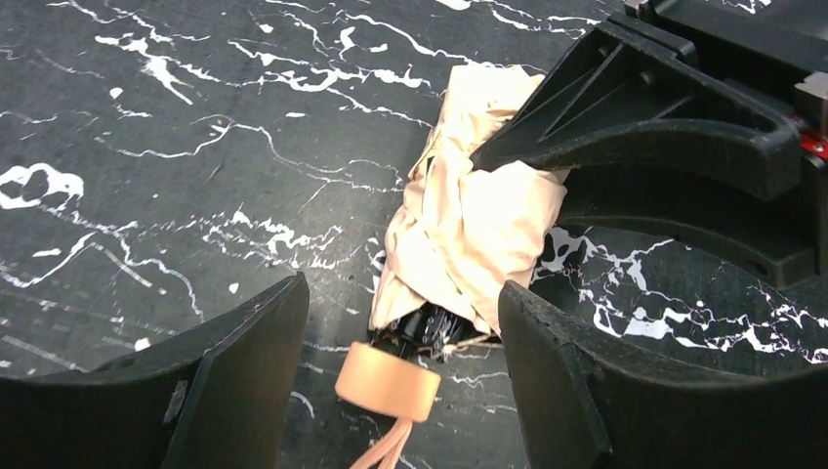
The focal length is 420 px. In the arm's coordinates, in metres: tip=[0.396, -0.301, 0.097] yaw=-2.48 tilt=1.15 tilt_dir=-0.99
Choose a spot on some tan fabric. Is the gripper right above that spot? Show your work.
Tan fabric: at (473, 220)
Where the gripper would land: (385, 301)
Offset right in the image ≈ 0.033 m
Offset up in the image ≈ 0.033 m
Image right, in the arm's axes = (cos(yaw), sin(yaw)) = (cos(-2.48), sin(-2.48)) = (-0.789, -0.614)
Image up, in the arm's axes = (-sin(yaw), cos(yaw)) = (0.614, -0.789)
Move = offset right * image right + offset up * image up = 0.033 * (-0.789, -0.614) + 0.033 * (0.614, -0.789) = (-0.006, -0.046) m
Target = tip + move = (0.396, -0.301) + (-0.006, -0.046) = (0.390, -0.347) m
Length of the move = sqrt((-0.006)^2 + (-0.046)^2) = 0.046 m
Lined up (within 0.02 m)? 0.046 >= 0.02, so no
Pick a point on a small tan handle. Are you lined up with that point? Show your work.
Small tan handle: at (384, 383)
Where the gripper would land: (385, 301)
Offset right in the image ≈ 0.000 m
Offset up in the image ≈ -0.034 m
Image right, in the arm's axes = (cos(yaw), sin(yaw)) = (cos(-2.48), sin(-2.48)) = (-0.789, -0.614)
Image up, in the arm's axes = (-sin(yaw), cos(yaw)) = (0.614, -0.789)
Move = offset right * image right + offset up * image up = 0.000 * (-0.789, -0.614) + (-0.034) * (0.614, -0.789) = (-0.021, 0.027) m
Target = tip + move = (0.396, -0.301) + (-0.021, 0.027) = (0.375, -0.274) m
Length of the move = sqrt((-0.021)^2 + 0.027^2) = 0.034 m
Lined up (within 0.02 m)? 0.034 >= 0.02, so no
